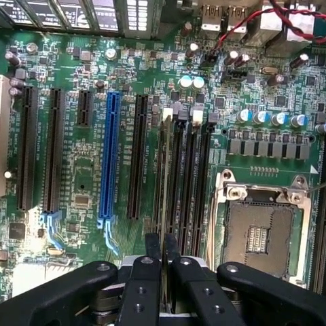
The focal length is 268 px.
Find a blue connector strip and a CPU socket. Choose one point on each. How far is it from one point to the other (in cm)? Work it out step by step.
Blue connector strip: at (111, 156), depth ≈ 19.0 cm
CPU socket: at (259, 234), depth ≈ 20.2 cm
Gap across the image ≈ 12.6 cm
Depth gap = 20.2 − 19.0 = 1.2 cm
Total distance = √(gap across the image² + depth gap²) = √(12.6² + 1.2²) = 12.7 cm
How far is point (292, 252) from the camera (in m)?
0.20
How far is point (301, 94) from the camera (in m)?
0.20
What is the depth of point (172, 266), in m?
0.11
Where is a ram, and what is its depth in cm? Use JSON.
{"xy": [164, 170], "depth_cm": 19.5}
